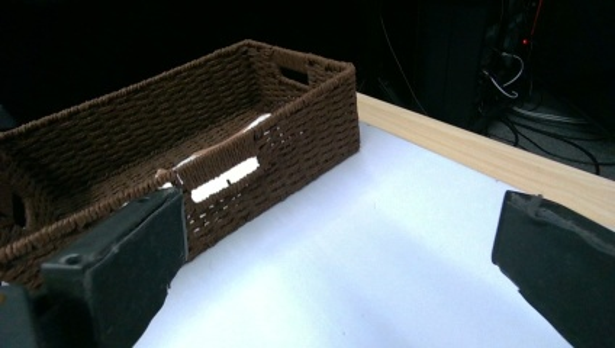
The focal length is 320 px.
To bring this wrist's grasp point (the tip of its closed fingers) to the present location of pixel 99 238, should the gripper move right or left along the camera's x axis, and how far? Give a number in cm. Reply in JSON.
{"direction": "left", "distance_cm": 5.1}

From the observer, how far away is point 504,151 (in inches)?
16.49

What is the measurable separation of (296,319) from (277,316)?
1.8cm

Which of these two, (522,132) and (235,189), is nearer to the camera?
(235,189)

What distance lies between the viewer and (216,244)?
0.359 m

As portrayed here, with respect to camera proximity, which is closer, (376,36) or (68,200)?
(68,200)

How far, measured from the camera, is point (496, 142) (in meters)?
0.435

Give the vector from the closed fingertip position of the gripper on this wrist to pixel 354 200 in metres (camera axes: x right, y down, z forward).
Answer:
(0.047, 0.025, 0.260)

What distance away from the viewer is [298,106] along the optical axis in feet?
1.104

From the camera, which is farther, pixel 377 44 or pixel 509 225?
pixel 377 44

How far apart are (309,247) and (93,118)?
36.3cm

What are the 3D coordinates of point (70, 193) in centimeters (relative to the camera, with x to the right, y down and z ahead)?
(-35.6, 2.9, 47.0)

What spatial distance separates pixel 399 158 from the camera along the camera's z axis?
1.355 ft

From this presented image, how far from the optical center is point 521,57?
4.558 ft

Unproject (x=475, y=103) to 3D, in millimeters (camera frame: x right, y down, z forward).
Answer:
(713, -299, 1332)

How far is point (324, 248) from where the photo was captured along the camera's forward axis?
32.9cm

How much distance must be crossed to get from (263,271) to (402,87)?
135.9 centimetres

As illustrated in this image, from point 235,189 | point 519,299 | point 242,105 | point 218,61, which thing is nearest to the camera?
point 519,299

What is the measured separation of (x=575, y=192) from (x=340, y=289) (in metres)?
0.289

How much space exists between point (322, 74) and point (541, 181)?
0.296 meters

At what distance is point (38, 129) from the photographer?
41.3 cm

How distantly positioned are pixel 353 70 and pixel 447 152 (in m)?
0.185

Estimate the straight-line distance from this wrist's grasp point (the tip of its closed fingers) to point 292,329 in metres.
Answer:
0.206

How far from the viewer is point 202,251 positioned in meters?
0.349

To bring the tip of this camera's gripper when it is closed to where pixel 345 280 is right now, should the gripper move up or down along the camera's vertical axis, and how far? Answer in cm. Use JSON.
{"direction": "down", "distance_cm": 9.4}

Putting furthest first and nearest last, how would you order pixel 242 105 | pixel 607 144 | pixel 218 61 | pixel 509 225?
pixel 607 144 → pixel 242 105 → pixel 218 61 → pixel 509 225

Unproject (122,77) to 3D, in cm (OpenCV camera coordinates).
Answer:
(-57.0, -29.8, 96.8)
